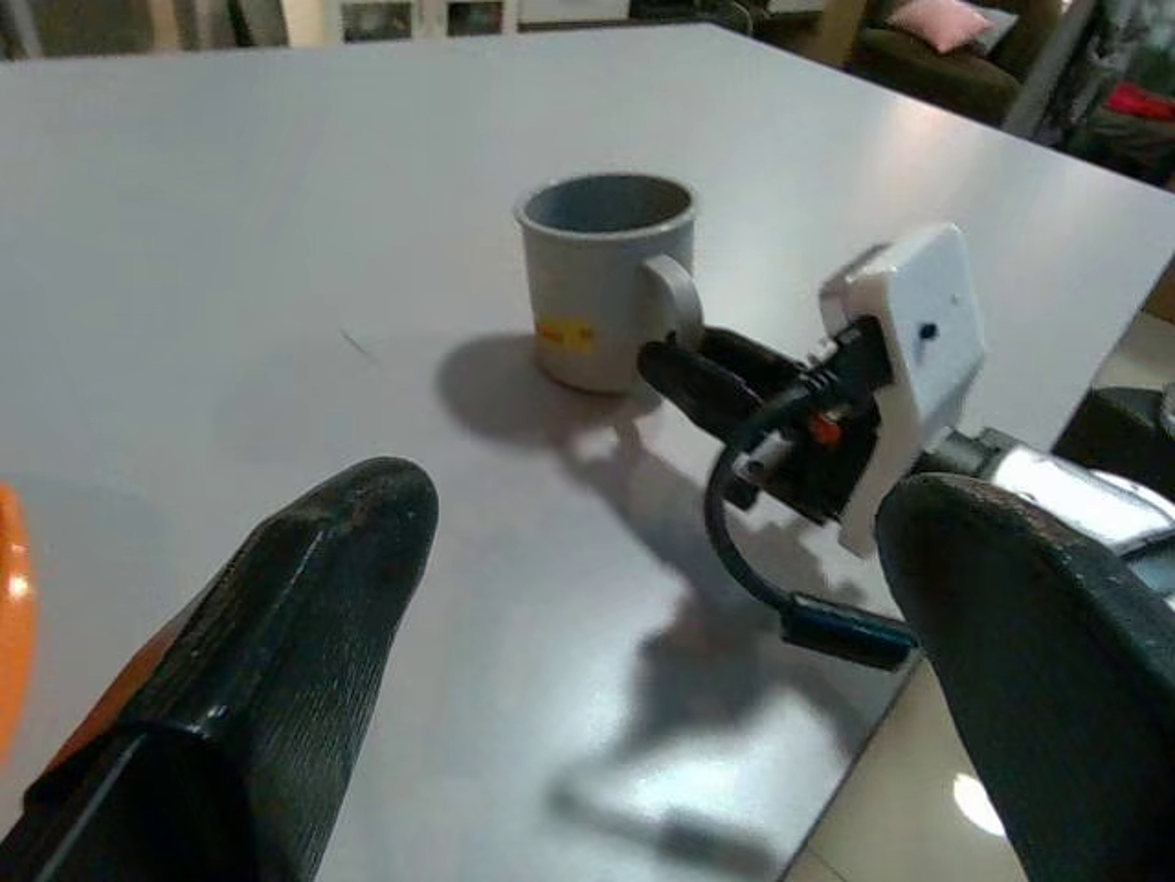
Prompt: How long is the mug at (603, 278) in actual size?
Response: about 4.0 in

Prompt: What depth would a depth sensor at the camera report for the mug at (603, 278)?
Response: about 12.2 in

